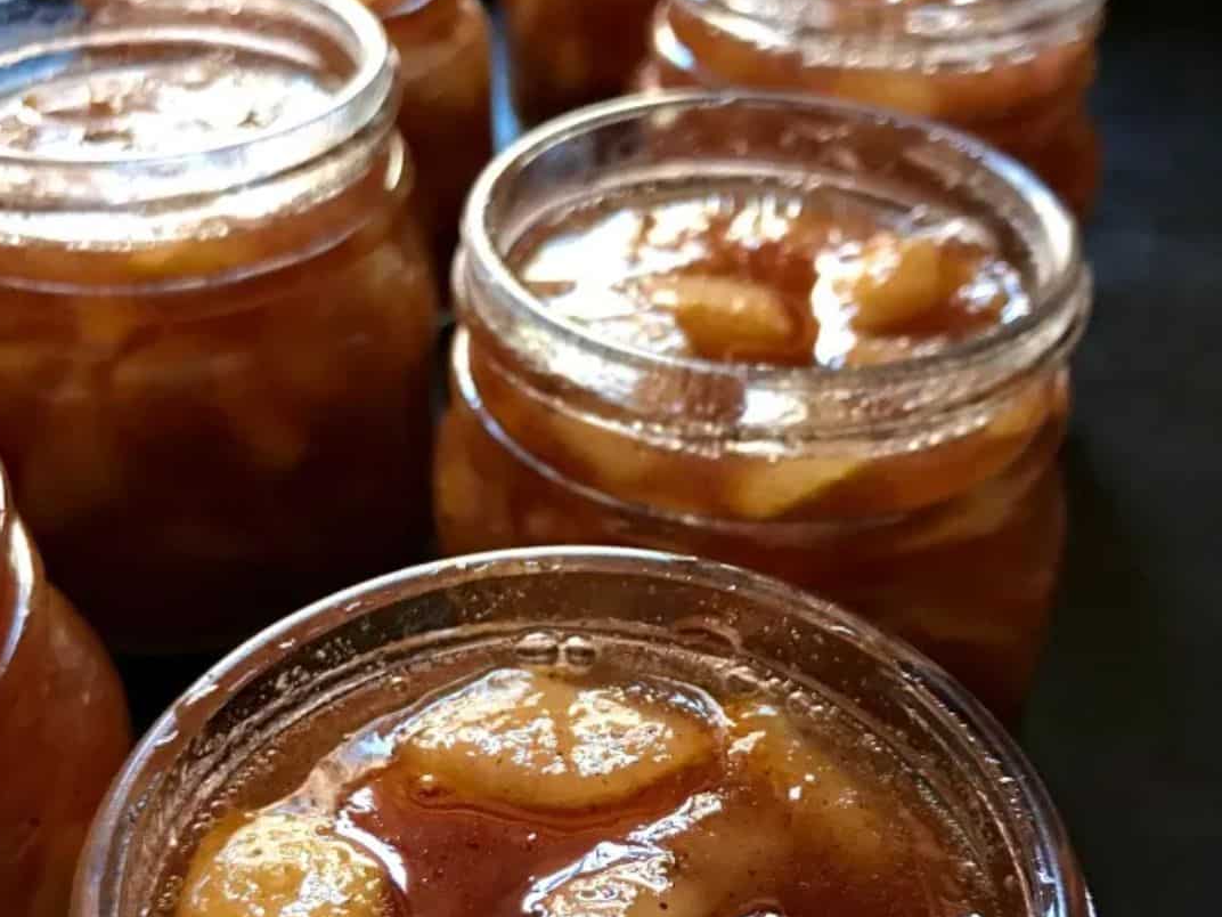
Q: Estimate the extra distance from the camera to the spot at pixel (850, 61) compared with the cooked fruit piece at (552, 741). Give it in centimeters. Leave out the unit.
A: 8.1
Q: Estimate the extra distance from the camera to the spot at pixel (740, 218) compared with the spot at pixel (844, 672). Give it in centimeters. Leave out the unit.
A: 5.6
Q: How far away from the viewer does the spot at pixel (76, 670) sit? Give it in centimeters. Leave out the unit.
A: 23.1
